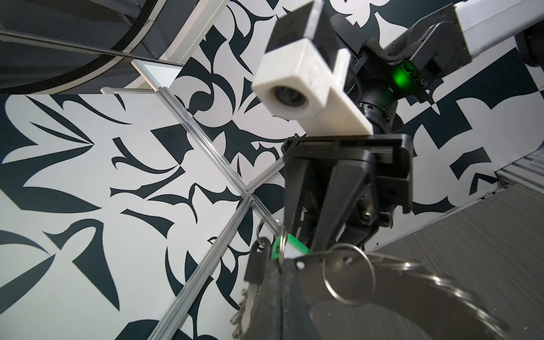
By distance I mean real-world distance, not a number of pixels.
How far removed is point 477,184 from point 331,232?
0.795m

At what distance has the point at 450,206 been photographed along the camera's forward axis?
0.657m

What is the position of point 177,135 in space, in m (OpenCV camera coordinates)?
(-0.360, -0.092, 0.677)

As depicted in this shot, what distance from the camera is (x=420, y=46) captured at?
169 millimetres

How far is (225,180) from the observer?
75.5cm

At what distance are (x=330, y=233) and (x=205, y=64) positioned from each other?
71.7 cm

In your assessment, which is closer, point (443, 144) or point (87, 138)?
point (87, 138)

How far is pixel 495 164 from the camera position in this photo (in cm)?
59.4

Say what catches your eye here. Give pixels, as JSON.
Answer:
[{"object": "green key", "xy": [279, 248]}, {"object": "keyring", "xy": [373, 272]}]

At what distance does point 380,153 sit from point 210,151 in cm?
70.4

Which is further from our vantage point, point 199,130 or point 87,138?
point 199,130

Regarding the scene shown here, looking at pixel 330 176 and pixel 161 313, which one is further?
pixel 161 313

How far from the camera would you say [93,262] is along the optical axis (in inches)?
13.57

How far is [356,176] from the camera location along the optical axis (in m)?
0.120

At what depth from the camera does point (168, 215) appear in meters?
0.500

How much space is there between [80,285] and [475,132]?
3.298 ft

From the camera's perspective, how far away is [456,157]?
0.607m

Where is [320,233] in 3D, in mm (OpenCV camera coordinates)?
(26, 42, 120)
